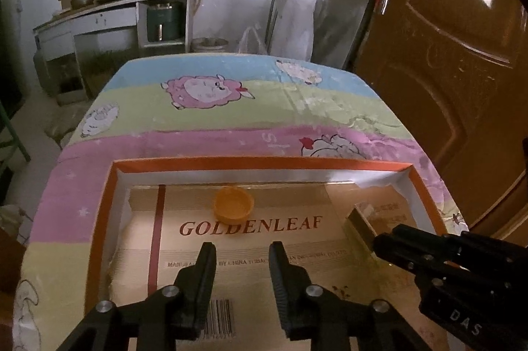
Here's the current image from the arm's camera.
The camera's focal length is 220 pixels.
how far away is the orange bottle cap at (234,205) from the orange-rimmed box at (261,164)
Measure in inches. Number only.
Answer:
1.6
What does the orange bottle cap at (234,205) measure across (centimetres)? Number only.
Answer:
3.0
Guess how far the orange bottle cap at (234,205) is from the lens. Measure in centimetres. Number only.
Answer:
17.0
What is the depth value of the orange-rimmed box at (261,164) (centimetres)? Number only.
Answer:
17.9
